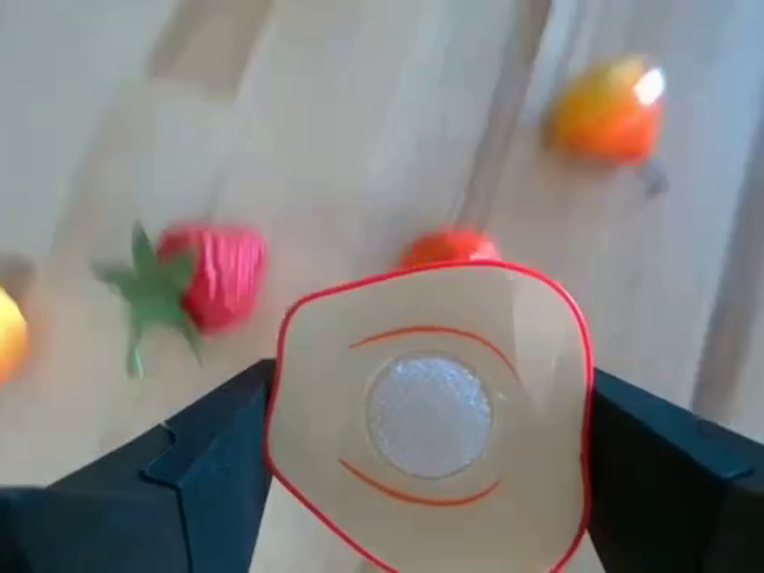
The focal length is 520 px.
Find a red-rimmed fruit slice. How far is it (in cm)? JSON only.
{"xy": [428, 409], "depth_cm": 8.5}
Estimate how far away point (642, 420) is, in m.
0.074
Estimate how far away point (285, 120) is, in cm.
16.9
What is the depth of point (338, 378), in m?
0.087
